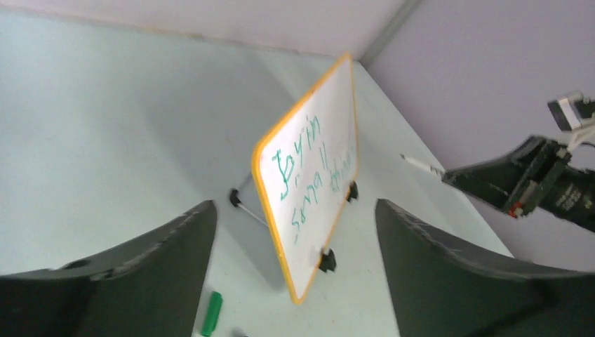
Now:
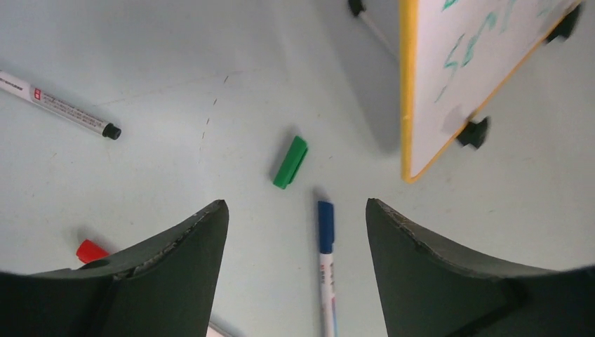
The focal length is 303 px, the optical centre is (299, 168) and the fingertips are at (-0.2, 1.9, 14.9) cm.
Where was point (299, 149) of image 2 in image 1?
[216, 301]
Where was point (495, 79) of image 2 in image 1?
[325, 226]
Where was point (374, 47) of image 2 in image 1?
[252, 222]
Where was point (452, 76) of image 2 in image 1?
[298, 228]
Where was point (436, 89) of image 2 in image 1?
[292, 236]
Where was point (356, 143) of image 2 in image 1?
[255, 287]
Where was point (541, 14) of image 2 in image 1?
[334, 189]
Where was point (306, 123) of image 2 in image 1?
[218, 281]
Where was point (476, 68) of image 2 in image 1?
[310, 222]
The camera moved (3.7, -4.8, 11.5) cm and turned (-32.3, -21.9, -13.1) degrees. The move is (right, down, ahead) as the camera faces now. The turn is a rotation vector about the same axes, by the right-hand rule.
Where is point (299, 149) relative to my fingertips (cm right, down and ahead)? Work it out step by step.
Same point in image 1: (216, 301)
Lens distortion: small
Without the rotation = (216, 301) rotated by (32.3, 21.9, 13.1) degrees = (331, 113)
Shift in y = 113 - 149 = -36 px
Pixels from centre = 113 - 168 = -55 px
Depth = (focal length × move down - pixels from centre × move ahead) / shift = (303 × (-4.8) - (-55) × 11.5) / (-36) = (-1454.4 - (-632.5)) / (-36) = -821.9 / (-36) = 22.8 cm
Right of the camera = (x - centre x) × depth / focal length = (299 - 299) × 22.8 / 303 = 0.0 cm
Down from the camera = (y - centre y) × depth / focal length = (149 - 168) × 22.8 / 303 = -1.4 cm
Offset = (right, down, depth) - fingertips = (0.0, -1.4, 22.8) - (-0.2, 1.9, 14.9) = (0.2, -3.3, 7.9) cm
Between the fingers? no
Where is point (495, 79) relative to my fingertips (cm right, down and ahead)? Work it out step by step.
Same point in image 1: (325, 226)
Lens distortion: small, but there's too little parallax to triangulate reliably
Depth by eye ≈ 24.9 cm
Right of the camera ≈ 16.3 cm
Down from the camera ≈ -7.4 cm
Offset = (right, down, depth) - fingertips = (16.3, -7.4, 24.9) - (-0.2, 1.9, 14.9) = (16.5, -9.3, 10.0) cm
Between the fingers? no
